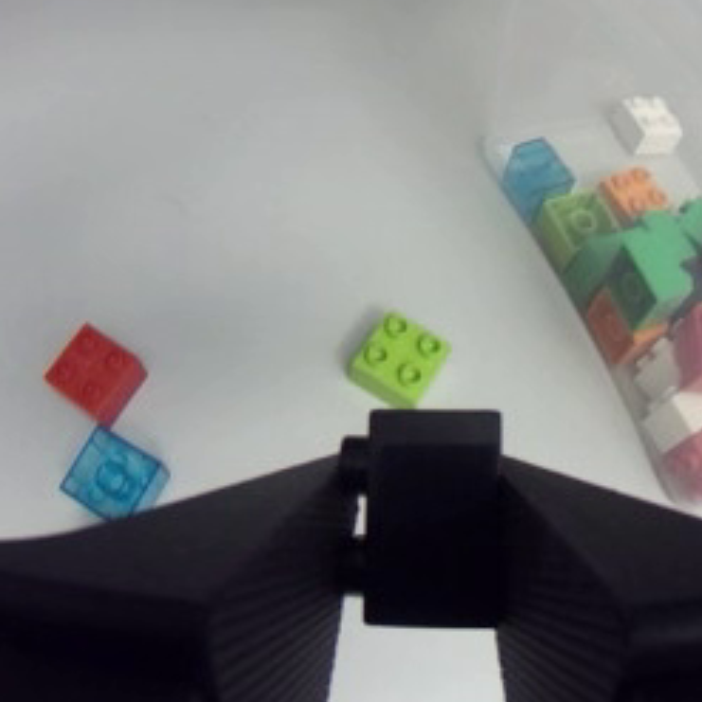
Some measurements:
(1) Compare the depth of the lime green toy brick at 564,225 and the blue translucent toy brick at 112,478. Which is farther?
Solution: The lime green toy brick.
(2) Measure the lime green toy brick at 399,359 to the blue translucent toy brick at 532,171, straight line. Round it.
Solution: ~5 inches.
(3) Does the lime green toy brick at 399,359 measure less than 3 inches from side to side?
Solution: Yes.
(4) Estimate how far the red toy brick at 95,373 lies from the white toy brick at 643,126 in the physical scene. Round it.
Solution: ~9 inches.
